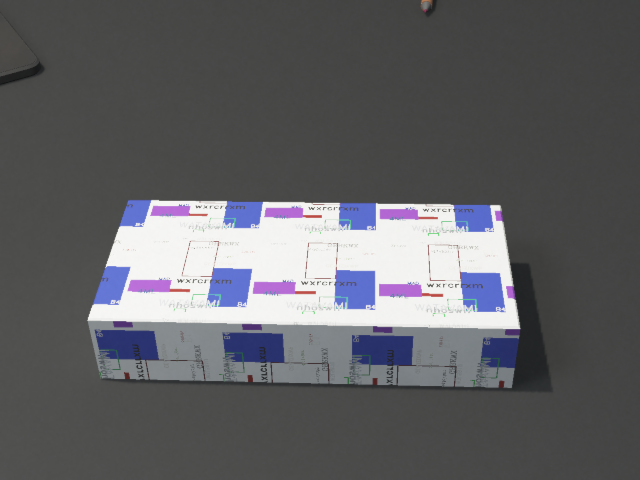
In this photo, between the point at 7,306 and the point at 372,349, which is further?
the point at 7,306

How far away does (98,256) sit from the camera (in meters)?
0.50

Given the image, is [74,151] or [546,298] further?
[74,151]

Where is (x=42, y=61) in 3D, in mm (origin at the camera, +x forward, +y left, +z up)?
(665, 187, 120)

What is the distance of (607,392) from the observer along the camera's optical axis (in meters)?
0.42

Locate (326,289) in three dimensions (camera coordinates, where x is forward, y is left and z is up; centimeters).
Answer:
(42.2, -0.3, -2.1)

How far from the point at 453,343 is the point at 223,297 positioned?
0.323 ft

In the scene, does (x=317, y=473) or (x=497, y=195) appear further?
(x=497, y=195)

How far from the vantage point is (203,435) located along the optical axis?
1.336 feet

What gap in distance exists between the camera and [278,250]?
44.4 cm

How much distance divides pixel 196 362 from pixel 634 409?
0.19 m

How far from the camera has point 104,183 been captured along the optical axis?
1.808 ft

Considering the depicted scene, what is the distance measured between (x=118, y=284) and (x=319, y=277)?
87mm

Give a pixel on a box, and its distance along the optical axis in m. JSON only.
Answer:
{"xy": [308, 294], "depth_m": 0.420}

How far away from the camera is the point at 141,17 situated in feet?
2.35

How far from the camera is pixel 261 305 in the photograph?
415mm

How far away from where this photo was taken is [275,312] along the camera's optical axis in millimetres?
412

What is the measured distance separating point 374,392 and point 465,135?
21.3cm
